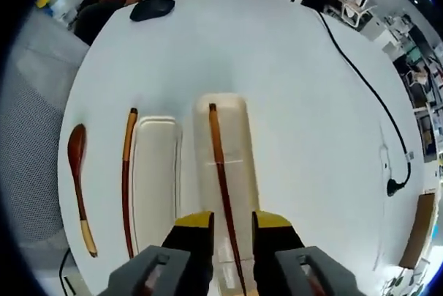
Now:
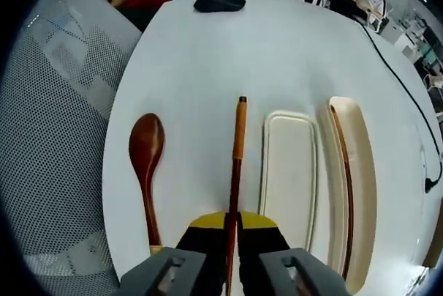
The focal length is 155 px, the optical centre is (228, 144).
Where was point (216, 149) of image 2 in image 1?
[110, 151]
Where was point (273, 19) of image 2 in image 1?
[195, 19]
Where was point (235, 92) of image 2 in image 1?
[129, 103]
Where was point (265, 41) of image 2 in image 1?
[173, 46]
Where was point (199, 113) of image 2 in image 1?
[105, 123]
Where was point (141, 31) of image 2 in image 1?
[88, 45]
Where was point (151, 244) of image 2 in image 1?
[81, 219]
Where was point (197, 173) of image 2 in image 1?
[100, 169]
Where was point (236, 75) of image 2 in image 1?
[134, 87]
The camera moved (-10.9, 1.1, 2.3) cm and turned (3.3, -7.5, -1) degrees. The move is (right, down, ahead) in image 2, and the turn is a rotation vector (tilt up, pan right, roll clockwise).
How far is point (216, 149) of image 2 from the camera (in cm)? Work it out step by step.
Match in image 1: (110, 151)
Lens distortion: too large to triangulate
Depth ≈ 13.8 cm
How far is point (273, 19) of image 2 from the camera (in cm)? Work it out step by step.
Match in image 1: (195, 19)
Lens distortion: too large to triangulate
Depth ≈ 20.7 cm
